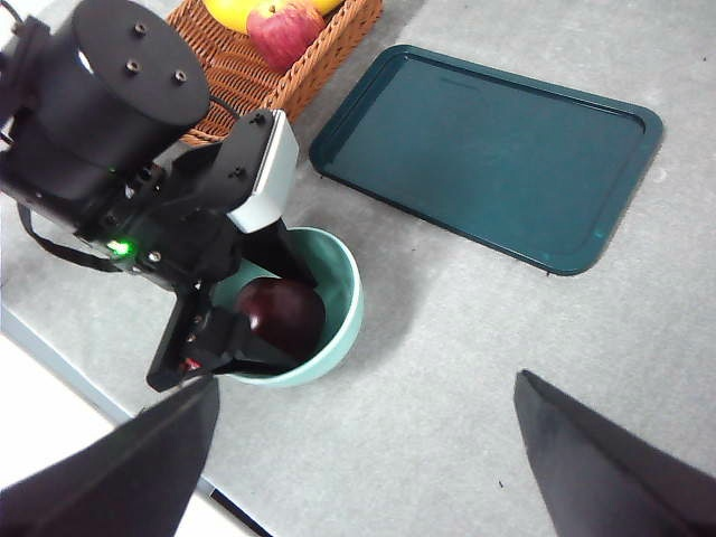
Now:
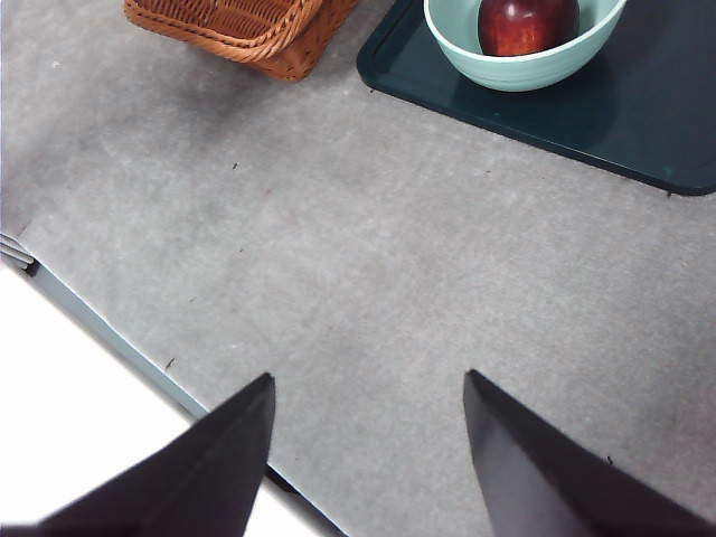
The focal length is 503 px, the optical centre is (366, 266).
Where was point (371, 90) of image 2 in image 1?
[321, 176]
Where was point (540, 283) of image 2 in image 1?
[452, 342]
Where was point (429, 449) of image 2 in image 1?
[362, 480]
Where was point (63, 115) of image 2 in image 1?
hidden
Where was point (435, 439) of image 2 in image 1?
[368, 471]
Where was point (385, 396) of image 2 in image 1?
[328, 437]
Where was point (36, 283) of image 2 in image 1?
[14, 338]
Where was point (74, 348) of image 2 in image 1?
[51, 398]
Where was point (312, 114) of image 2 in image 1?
hidden
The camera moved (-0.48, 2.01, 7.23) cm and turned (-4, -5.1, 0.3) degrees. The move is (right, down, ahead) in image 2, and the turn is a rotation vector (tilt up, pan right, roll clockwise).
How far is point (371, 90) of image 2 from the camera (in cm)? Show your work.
Same point in image 1: (321, 176)
Lens distortion: small
Without the rotation = (321, 176) rotated by (4, 5.1, -0.3) degrees = (365, 140)
Shift in y = 140 − 90 = 50 px
Pixels from centre = 140 − 266 = -126 px
Depth = (focal length × move down − pixels from centre × move ahead) / shift = (503 × 2.01 − (-126) × 7.23) / 50 = (1011.03 − (-910.98)) / 50 = 1922.01 / 50 = 38.4 cm
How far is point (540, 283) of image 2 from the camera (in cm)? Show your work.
Same point in image 1: (452, 342)
Lens distortion: small
Without the rotation = (452, 342) rotated by (4, 5.1, -0.3) degrees = (498, 307)
Shift in x = 498 − 540 = -42 px
Pixels from centre = 498 − 366 = 132 px
Depth = (focal length × move right − pixels from centre × move ahead) / shift = (503 × (-0.48) − 132 × 7.23) / (-42) = (-241.44 − 954.36) / (-42) = -1195.8 / (-42) = 28.5 cm
